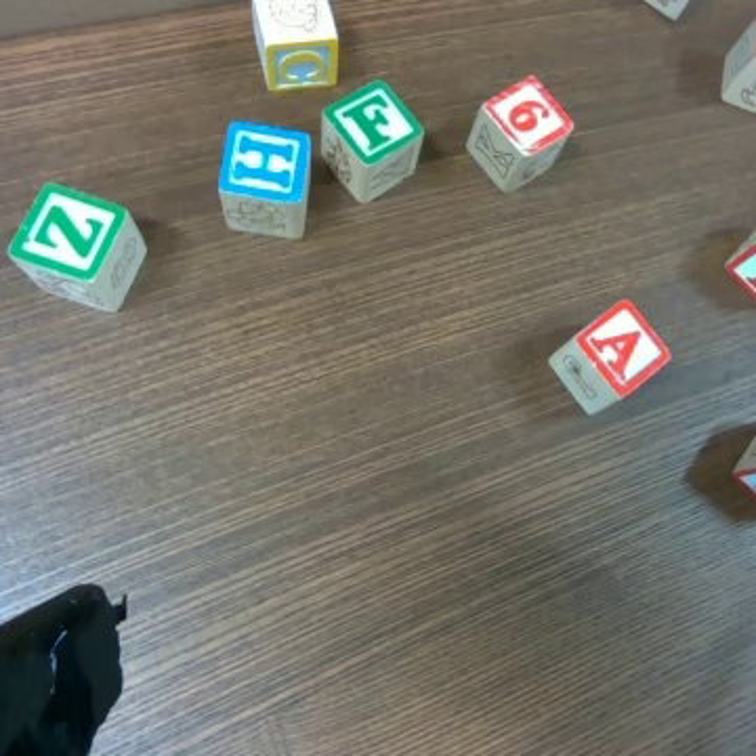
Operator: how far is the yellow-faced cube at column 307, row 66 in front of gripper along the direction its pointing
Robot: That'd be 23.5 cm.
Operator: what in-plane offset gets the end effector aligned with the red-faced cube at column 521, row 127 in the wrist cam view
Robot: 2.6 cm right and 4.3 cm up to line up with the red-faced cube at column 521, row 127.
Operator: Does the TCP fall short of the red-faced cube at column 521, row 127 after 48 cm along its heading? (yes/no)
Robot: No
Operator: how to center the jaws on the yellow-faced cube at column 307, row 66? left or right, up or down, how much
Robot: It needs 6.1 cm left and 6.5 cm up.
